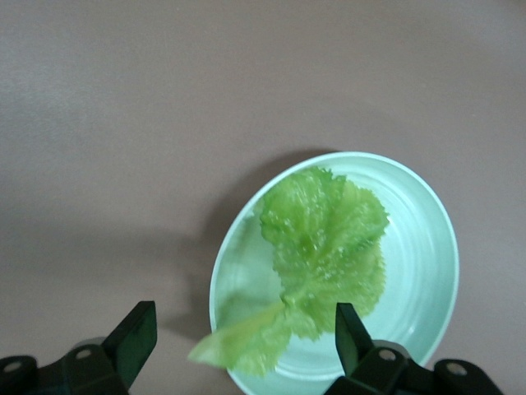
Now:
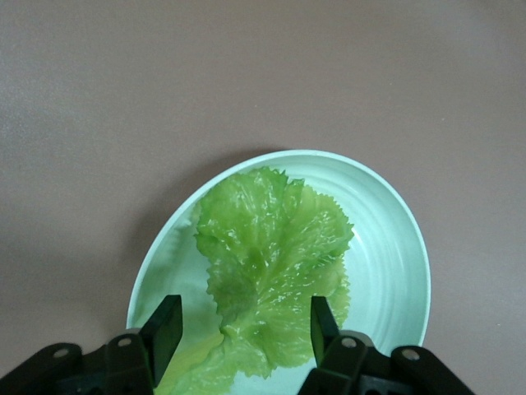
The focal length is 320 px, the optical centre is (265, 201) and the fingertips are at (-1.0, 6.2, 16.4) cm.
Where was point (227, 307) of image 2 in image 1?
[288, 281]
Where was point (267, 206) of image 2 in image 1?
[316, 199]
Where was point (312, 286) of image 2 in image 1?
[353, 266]
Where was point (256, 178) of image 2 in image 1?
[307, 176]
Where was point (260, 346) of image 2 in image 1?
[310, 315]
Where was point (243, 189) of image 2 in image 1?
[298, 186]
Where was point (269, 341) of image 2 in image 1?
[317, 310]
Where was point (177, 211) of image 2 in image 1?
[246, 205]
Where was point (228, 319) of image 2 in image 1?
[289, 290]
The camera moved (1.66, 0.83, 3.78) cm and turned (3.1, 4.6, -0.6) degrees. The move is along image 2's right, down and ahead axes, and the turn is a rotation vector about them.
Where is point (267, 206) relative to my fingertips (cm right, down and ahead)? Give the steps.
Match in image 1: (316, 199)
Lens distortion: small
Without the rotation = (316, 199) rotated by (-3.1, -4.6, 0.6) degrees = (290, 217)
Parallax in x = 290 - 267 = 23 px
Pixels from centre = 290 - 265 = 25 px
Depth = (focal length × move right - pixels from centre × move ahead) / parallax = (320 × 1.66 - 25 × 3.78) / 23 = (531.2 - 94.5) / 23 = 436.7 / 23 = 19.0 cm
Right of the camera = (x - centre x) × depth / focal length = (267 - 265) × 19.0 / 320 = 0.1 cm
Down from the camera = (y - centre y) × depth / focal length = (206 - 201) × 19.0 / 320 = 0.3 cm
From the fingertips = (right, down, depth) - fingertips = (0.1, 0.3, 19.0) - (-1.0, 6.2, 16.4) = (1.1, -5.9, 2.6) cm
Is that point where the fingertips would close? no
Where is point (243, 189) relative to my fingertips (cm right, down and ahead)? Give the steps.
Match in image 1: (298, 186)
Lens distortion: small
Without the rotation = (298, 186) rotated by (-3.1, -4.6, 0.6) degrees = (272, 204)
Parallax in x = 272 - 243 = 29 px
Pixels from centre = 272 - 265 = 7 px
Depth = (focal length × move right - pixels from centre × move ahead) / parallax = (320 × 1.66 - 7 × 3.78) / 29 = (531.2 - 26.46) / 29 = 504.74 / 29 = 17.4 cm
Right of the camera = (x - centre x) × depth / focal length = (243 - 265) × 17.4 / 320 = -1.2 cm
Down from the camera = (y - centre y) × depth / focal length = (189 - 201) × 17.4 / 320 = -0.7 cm
From the fingertips = (right, down, depth) - fingertips = (-1.2, -0.7, 17.4) - (-1.0, 6.2, 16.4) = (-0.2, -6.9, 1.0) cm
Is that point where the fingertips would close? no
